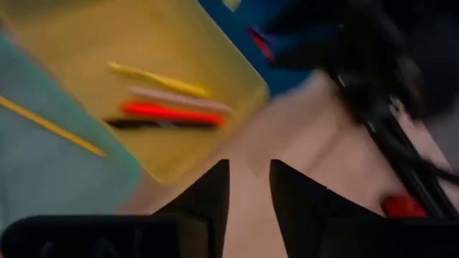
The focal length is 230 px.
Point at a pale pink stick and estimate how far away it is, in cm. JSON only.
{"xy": [201, 103], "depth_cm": 32.7}
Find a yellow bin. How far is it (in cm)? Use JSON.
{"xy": [158, 36], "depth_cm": 32.7}
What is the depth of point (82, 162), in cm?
25.6
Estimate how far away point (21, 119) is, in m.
0.241
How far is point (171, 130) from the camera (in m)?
0.305
